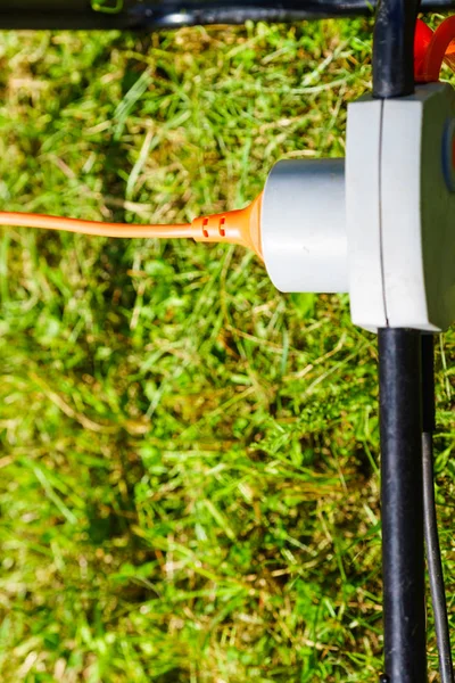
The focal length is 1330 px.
Question: From end to end, how long is the white plastic casing seen at column 305, row 225 (millimeters)? Digits only.
Answer: 61

Question: What's the biggest dimension of the cable connection point seen at column 232, row 227 (millimeters)? Digits only.
Answer: 34

Question: The white plastic casing seen at column 305, row 225 from the cable connection point seen at column 232, row 227, distance (millimeters)? Digits only.
Answer: 83

